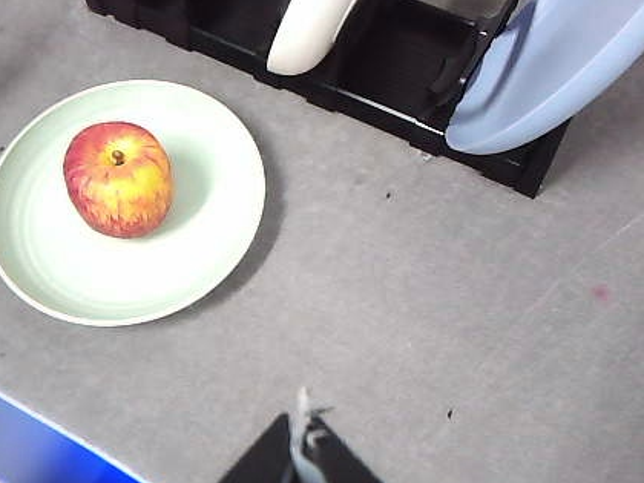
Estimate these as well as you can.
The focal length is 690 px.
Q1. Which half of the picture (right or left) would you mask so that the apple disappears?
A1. left

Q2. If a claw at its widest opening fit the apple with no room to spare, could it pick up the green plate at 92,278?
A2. no

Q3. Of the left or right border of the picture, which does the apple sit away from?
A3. right

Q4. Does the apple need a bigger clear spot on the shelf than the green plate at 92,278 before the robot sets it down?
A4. no

